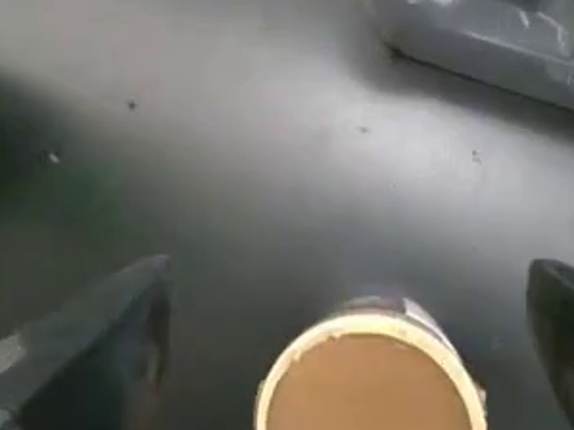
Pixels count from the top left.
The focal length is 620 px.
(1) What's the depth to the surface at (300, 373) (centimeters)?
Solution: 15.6 cm, roughly.
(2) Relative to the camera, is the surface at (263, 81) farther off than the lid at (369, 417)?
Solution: Yes.
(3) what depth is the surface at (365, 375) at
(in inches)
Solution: Estimated at 6.1 in.
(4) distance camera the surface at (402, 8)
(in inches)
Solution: Somewhere near 8.7 in.
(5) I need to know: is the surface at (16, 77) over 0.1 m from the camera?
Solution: Yes.
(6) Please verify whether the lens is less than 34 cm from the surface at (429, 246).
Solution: Yes.
